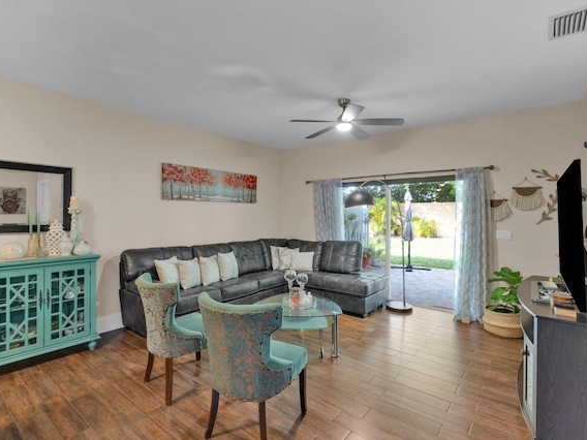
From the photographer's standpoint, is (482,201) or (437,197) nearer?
(482,201)

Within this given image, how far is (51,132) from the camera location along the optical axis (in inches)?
133

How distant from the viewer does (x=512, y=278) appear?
3.61m

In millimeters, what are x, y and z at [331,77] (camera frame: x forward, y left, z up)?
(3025, -370, 1391)

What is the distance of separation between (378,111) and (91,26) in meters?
3.07

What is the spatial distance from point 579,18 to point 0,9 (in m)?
3.93

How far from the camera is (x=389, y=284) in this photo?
5.10 metres

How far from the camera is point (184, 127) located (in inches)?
183

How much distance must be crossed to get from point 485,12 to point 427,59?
62 cm

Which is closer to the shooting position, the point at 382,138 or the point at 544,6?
the point at 544,6

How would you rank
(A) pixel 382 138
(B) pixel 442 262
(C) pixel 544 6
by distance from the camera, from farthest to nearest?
(B) pixel 442 262 > (A) pixel 382 138 > (C) pixel 544 6

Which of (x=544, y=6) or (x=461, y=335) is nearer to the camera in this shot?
(x=544, y=6)

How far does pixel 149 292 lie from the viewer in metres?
2.35

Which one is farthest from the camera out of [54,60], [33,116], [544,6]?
[33,116]

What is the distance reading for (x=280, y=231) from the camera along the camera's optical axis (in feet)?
21.2

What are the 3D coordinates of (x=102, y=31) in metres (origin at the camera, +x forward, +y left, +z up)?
(2.29, 1.41, 1.40)

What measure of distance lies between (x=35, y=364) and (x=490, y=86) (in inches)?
211

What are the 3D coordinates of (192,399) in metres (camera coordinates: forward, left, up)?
(2.40, 0.79, -1.40)

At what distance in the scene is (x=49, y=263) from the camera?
2983 millimetres

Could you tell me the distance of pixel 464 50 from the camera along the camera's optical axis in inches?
99.9

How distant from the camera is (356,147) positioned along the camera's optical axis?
5480 mm

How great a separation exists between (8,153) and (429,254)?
696cm

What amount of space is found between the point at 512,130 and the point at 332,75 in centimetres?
274
